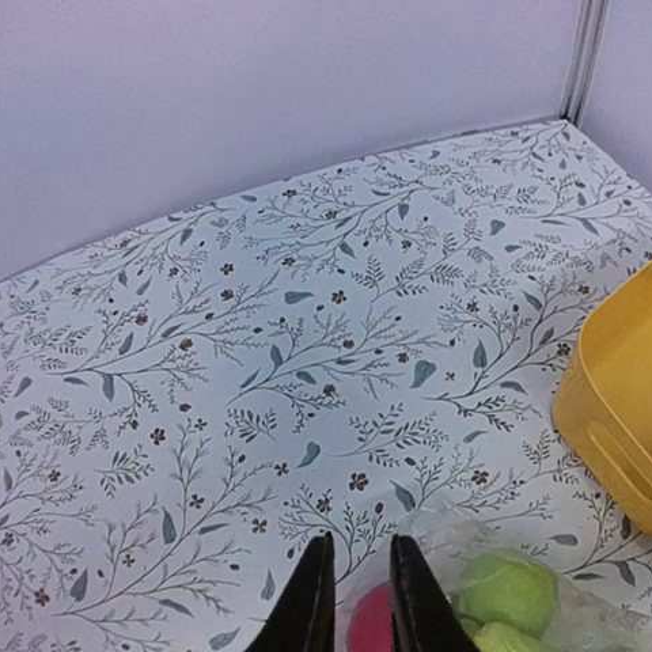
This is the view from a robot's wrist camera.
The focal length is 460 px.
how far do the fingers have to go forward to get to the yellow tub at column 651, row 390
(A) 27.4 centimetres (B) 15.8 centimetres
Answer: (A) 27.4 centimetres
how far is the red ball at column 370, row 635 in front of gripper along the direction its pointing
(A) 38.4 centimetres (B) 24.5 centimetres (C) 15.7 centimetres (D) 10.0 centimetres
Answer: (D) 10.0 centimetres
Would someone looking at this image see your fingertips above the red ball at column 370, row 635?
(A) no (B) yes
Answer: (B) yes
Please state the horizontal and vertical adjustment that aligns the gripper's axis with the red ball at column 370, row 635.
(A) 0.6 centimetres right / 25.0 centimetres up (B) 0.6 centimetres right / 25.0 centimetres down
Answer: (B) 0.6 centimetres right / 25.0 centimetres down
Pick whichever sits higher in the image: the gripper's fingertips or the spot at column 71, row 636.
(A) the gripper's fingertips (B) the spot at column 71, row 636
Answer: (A) the gripper's fingertips
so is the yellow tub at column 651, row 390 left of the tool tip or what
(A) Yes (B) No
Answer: (B) No
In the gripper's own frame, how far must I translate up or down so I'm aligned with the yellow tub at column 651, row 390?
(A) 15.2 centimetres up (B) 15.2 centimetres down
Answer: (B) 15.2 centimetres down
